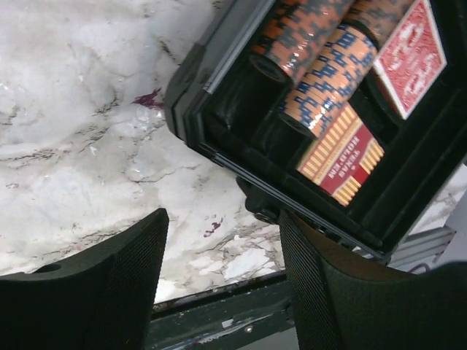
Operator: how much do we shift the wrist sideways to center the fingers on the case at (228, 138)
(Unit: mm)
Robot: Approximately 2 mm right.
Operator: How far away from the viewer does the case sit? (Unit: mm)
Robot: Approximately 163 mm.
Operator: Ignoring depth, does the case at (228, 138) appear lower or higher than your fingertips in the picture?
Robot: In the picture, the case at (228, 138) appears higher than the fingertips.
